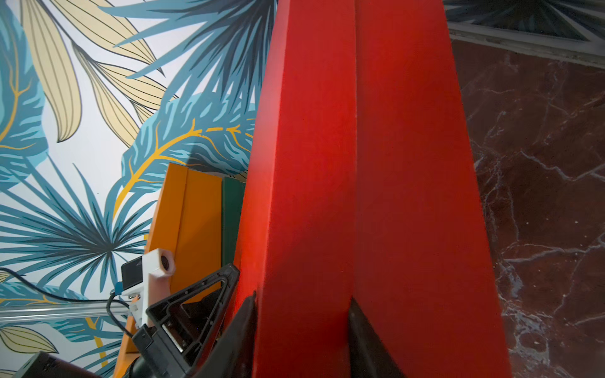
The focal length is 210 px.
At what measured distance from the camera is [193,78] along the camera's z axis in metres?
0.47

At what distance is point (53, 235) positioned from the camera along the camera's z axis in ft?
1.93

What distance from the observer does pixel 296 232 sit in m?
0.08

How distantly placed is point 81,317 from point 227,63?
38.34 inches

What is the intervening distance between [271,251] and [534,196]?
1.098 ft

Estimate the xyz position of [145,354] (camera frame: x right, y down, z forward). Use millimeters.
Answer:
(-138, 143, 193)

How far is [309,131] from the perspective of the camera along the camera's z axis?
88 millimetres

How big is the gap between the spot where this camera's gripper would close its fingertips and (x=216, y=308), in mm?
142

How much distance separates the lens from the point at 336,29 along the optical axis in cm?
10.4

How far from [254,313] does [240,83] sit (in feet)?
1.66

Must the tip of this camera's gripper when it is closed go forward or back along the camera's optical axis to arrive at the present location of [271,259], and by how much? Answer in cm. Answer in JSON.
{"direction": "back", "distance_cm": 2.2}

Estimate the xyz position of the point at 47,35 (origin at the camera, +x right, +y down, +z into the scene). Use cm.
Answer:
(-42.7, -23.9, 36.2)

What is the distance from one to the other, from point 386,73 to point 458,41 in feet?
1.23

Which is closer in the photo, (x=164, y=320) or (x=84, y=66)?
(x=164, y=320)

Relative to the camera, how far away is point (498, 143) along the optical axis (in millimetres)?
284

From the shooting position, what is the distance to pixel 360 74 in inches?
4.24

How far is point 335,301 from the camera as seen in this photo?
7.5cm

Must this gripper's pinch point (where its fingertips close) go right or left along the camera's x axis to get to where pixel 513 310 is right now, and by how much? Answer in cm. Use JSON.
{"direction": "right", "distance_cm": 24.7}

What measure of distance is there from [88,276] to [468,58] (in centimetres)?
113.8

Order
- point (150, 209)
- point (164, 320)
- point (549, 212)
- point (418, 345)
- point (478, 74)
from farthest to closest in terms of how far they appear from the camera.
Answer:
point (150, 209), point (478, 74), point (549, 212), point (164, 320), point (418, 345)

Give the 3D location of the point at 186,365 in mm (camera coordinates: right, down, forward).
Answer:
(-91, 138, 175)

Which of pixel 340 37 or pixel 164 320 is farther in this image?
pixel 164 320

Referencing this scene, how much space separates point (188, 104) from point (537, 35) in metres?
0.62

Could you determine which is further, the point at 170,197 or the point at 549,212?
the point at 170,197

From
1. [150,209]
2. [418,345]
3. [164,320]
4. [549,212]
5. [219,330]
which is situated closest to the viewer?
[418,345]

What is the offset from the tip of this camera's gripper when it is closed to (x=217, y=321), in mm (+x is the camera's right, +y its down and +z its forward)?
(-74, 65, 99)

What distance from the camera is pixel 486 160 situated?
11.46 inches
